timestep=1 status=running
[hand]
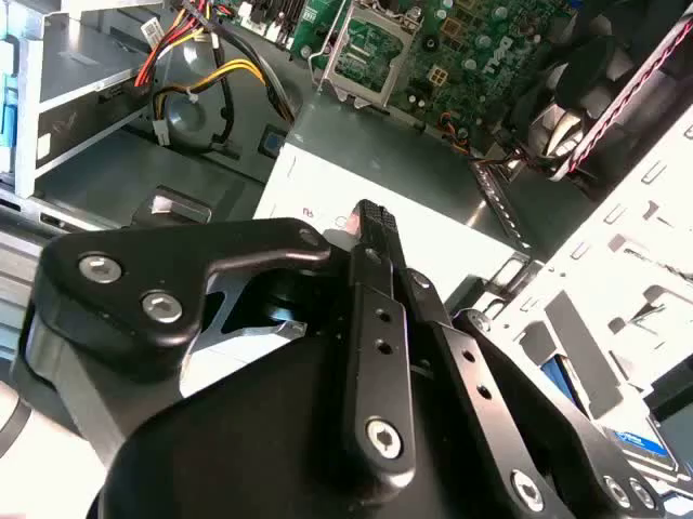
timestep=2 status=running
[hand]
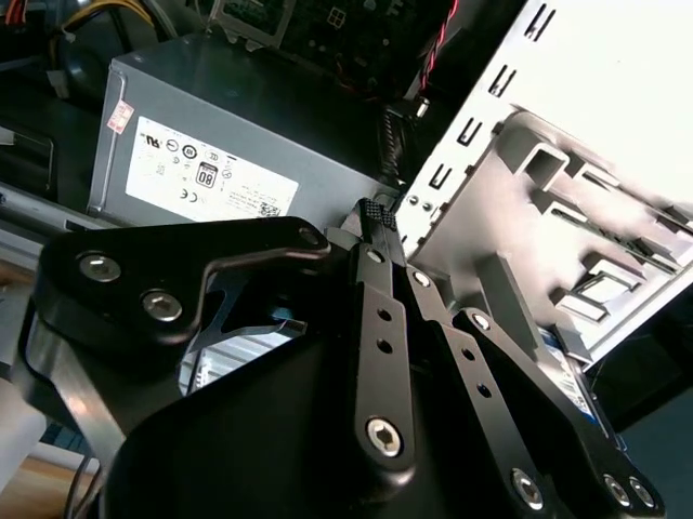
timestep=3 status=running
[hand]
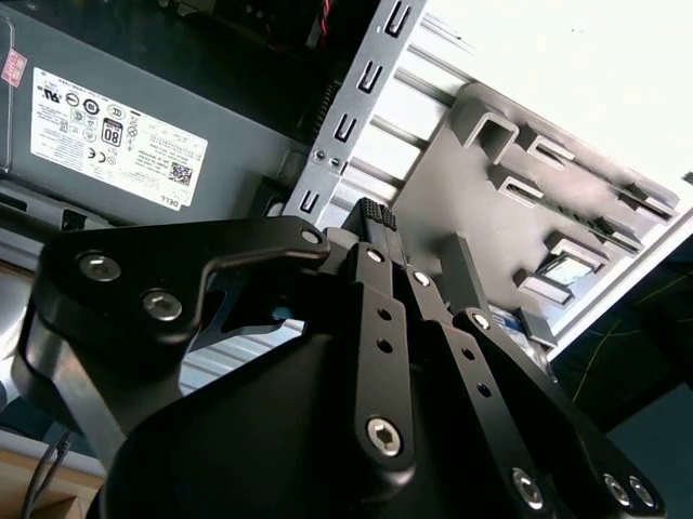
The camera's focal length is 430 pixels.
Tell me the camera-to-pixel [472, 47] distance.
approximately 313 mm
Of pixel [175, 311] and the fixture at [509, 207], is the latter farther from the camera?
yes
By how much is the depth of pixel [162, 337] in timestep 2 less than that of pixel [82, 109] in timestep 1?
168 mm
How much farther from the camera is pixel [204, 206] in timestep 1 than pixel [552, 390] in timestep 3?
120 mm
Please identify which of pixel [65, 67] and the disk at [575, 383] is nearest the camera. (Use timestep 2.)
pixel [65, 67]
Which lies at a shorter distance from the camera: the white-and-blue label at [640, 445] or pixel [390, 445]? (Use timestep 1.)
pixel [390, 445]
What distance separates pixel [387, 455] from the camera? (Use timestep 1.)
approximately 61 mm
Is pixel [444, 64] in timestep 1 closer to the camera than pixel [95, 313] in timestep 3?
no
